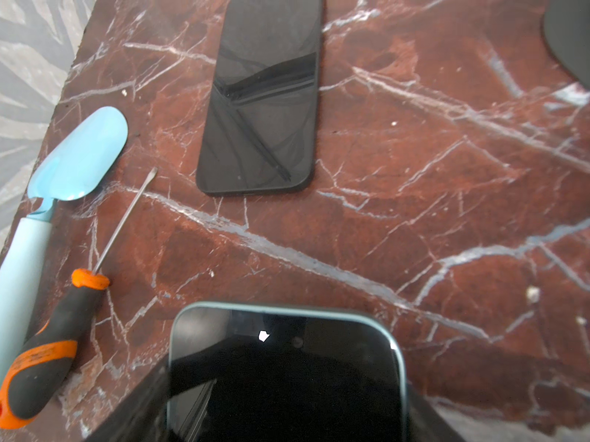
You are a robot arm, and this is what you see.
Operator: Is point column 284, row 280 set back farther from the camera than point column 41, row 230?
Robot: No
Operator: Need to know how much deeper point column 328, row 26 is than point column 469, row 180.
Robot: 0.047 m behind.
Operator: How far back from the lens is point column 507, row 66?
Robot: About 0.122 m.
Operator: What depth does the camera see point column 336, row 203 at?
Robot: Around 0.124 m.
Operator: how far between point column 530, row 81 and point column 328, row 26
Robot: Around 0.107 m, point to point.
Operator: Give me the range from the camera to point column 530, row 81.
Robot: 0.118 m from the camera.
